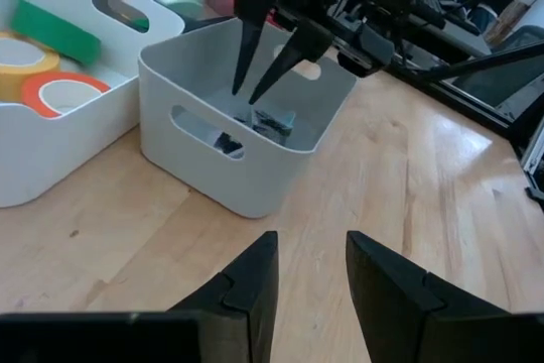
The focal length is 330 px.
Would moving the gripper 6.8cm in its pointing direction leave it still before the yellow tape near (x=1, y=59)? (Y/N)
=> Y.
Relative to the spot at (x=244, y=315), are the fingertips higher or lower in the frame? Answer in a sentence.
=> The fingertips are higher in the frame.
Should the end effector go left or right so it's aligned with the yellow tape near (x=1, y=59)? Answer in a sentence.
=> With respect to the fingers, the yellow tape near (x=1, y=59) is located on the left.
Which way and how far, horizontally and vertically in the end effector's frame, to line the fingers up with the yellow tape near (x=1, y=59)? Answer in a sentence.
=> Aligning the claw with the yellow tape near (x=1, y=59) in the end effector's frame takes 21.5cm to the left and 6.0cm up.
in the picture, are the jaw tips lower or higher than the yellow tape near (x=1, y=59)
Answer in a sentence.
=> In the picture, the jaw tips appear lower than the yellow tape near (x=1, y=59).
